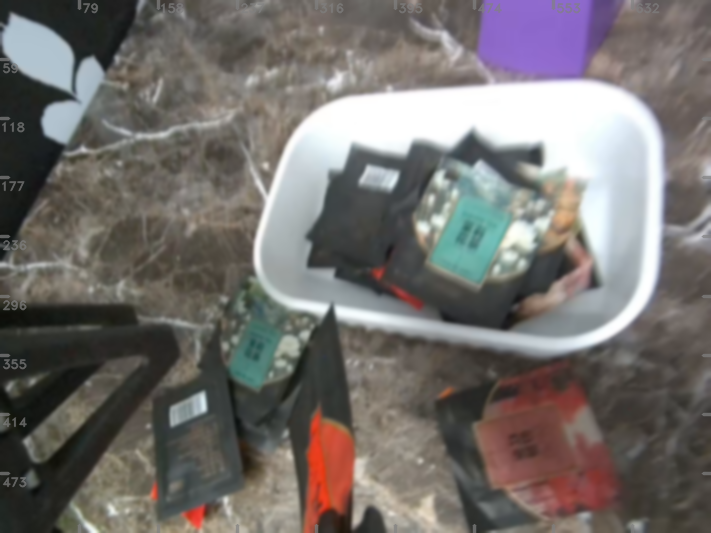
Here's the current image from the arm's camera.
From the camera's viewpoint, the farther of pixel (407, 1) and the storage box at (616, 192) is pixel (407, 1).
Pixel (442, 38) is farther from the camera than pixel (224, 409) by one hundred fourteen millimetres.
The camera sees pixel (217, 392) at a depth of three hundred millimetres.
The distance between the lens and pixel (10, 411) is one hundred ten millimetres.
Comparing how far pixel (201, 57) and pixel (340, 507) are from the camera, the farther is pixel (201, 57).
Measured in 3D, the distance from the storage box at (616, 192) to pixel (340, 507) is two hundred seventy-five millimetres.
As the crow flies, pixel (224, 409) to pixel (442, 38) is three hundred seventy-six millimetres.
